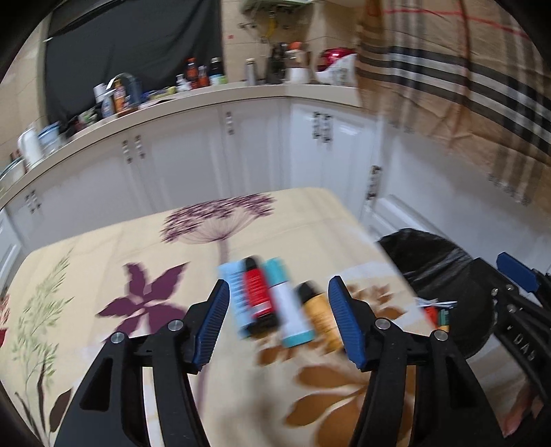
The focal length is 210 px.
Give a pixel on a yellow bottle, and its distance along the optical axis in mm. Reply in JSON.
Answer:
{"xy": [319, 313], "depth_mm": 155}

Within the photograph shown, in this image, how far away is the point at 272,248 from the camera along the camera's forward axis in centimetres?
24.3

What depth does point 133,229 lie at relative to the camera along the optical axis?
28.5cm

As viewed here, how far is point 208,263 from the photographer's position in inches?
9.04

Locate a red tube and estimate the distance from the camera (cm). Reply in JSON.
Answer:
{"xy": [257, 292], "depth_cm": 17.4}

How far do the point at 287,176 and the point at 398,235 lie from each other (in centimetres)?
91.8

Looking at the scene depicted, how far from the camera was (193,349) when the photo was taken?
66 millimetres

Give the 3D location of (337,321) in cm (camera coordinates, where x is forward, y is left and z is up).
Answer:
(10.0, -3.1, -4.8)

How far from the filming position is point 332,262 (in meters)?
0.221

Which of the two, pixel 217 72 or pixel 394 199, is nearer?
pixel 394 199

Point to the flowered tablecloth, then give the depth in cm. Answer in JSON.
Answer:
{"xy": [103, 261], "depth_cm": 22.9}

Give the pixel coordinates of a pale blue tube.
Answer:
[234,292]

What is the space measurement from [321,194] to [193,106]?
785mm

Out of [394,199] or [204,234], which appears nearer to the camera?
[204,234]

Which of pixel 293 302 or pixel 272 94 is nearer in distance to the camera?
pixel 293 302

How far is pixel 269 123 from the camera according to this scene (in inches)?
37.88

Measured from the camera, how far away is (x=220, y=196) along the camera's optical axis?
1.111m

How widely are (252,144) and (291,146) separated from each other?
212mm

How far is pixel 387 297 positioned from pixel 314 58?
1444mm

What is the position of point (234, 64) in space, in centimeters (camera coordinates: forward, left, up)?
(110.6, 30.8, 115.7)

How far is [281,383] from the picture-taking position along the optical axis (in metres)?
0.129
